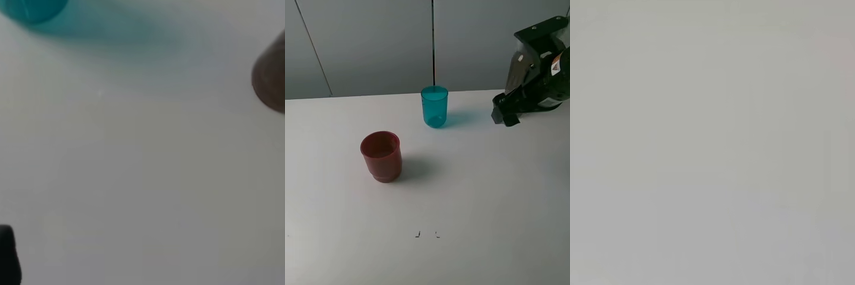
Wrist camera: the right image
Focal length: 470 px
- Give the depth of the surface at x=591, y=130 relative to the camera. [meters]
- About 0.451m.
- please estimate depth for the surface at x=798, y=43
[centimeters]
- About 47.7cm.
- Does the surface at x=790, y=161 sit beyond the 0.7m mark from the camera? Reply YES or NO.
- NO.
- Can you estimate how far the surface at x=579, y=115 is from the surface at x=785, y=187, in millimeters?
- About 213mm.
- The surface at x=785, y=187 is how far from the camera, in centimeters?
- About 39.2cm.
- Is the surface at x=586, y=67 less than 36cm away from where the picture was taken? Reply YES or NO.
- NO.
